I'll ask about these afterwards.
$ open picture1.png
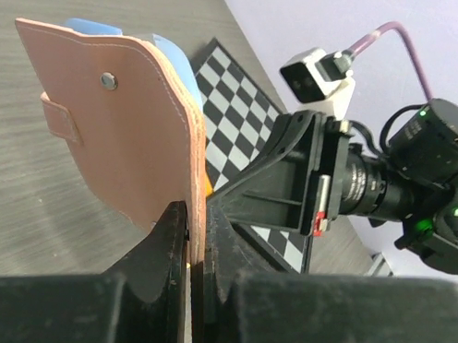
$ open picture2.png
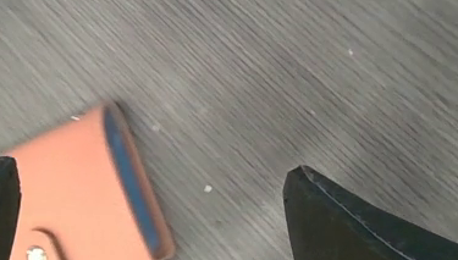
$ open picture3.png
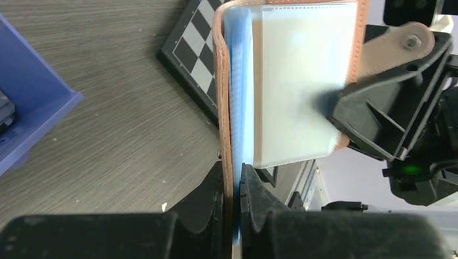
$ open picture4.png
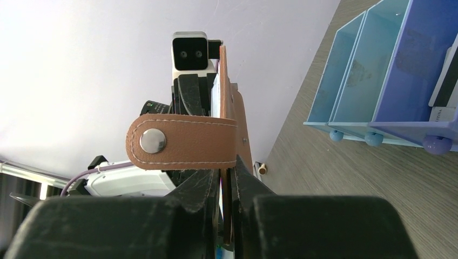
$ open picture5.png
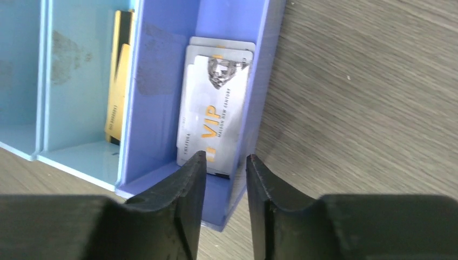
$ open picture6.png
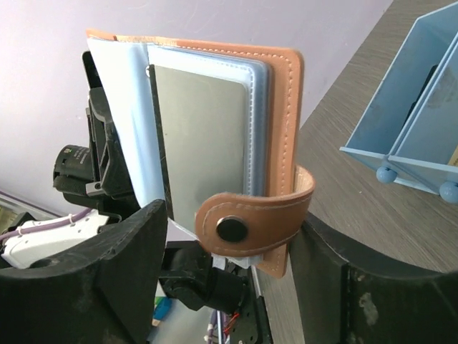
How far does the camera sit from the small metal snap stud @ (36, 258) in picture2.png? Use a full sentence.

The small metal snap stud @ (36, 258) in picture2.png has a depth from the camera of 9.0 in.

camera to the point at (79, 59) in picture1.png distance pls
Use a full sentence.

From where the picture was taken, the point at (79, 59) in picture1.png is about 5.5 in away.

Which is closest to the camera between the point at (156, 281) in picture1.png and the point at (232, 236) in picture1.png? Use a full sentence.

In the depth comparison of the point at (156, 281) in picture1.png and the point at (232, 236) in picture1.png, the closer one is the point at (156, 281) in picture1.png.

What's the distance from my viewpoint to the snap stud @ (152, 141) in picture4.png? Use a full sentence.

Along the camera's viewing axis, the snap stud @ (152, 141) in picture4.png is 3.2 in out.

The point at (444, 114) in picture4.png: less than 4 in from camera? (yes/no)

no

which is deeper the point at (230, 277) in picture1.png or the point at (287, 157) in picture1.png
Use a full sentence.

Comparing the point at (287, 157) in picture1.png and the point at (230, 277) in picture1.png, the more distant object is the point at (287, 157) in picture1.png.

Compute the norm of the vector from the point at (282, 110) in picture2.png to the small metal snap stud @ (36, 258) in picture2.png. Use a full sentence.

The actual distance between the point at (282, 110) in picture2.png and the small metal snap stud @ (36, 258) in picture2.png is close to 5.0 in.

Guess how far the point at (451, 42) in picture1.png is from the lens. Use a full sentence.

Looking through the camera, the point at (451, 42) in picture1.png is about 26.9 in away.

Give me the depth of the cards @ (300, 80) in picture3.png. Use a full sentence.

Seen from the camera, the cards @ (300, 80) in picture3.png lies at a depth of 6.1 in.

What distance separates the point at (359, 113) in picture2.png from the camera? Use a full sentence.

From where the picture was taken, the point at (359, 113) in picture2.png is about 7.8 in away.

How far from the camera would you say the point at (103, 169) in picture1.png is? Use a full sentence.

The range from the camera to the point at (103, 169) in picture1.png is 7.0 in.

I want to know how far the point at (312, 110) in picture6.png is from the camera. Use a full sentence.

From the look of it, the point at (312, 110) in picture6.png is 26.6 in from the camera.

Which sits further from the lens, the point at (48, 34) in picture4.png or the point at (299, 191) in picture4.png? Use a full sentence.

Between the point at (48, 34) in picture4.png and the point at (299, 191) in picture4.png, the one that lies farther from the camera is the point at (48, 34) in picture4.png.

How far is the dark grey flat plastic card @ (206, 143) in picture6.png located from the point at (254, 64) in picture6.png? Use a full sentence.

The actual distance between the dark grey flat plastic card @ (206, 143) in picture6.png and the point at (254, 64) in picture6.png is close to 1.6 in.

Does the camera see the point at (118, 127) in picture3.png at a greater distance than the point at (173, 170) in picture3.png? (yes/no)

no

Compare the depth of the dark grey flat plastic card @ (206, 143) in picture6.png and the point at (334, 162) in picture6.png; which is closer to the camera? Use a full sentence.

The dark grey flat plastic card @ (206, 143) in picture6.png and the point at (334, 162) in picture6.png differ in depth, and the closer of them is the dark grey flat plastic card @ (206, 143) in picture6.png.

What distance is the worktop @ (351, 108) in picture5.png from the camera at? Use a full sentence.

Along the camera's viewing axis, the worktop @ (351, 108) in picture5.png is 6.7 in out.

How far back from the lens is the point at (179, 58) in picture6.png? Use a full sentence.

The range from the camera to the point at (179, 58) in picture6.png is 4.8 in.

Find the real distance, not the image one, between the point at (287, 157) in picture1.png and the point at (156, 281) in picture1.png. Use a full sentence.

The straight-line distance between the point at (287, 157) in picture1.png and the point at (156, 281) in picture1.png is 10.0 in.

